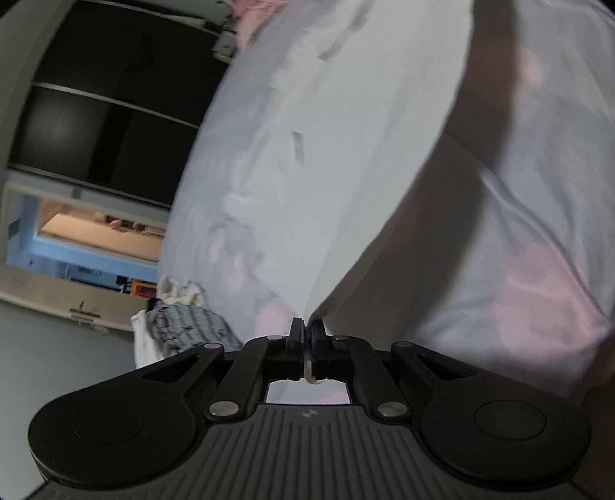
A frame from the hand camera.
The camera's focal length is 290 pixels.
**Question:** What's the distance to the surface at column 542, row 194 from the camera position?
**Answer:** 4.3 inches

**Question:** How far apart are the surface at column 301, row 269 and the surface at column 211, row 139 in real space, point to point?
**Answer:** 35.4 inches

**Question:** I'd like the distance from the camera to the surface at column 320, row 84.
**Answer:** 13.0 inches

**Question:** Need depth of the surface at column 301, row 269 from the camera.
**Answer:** 10.8 inches

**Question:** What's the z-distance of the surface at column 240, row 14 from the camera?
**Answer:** 37.2 inches

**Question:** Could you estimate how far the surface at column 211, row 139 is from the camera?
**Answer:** 38.3 inches

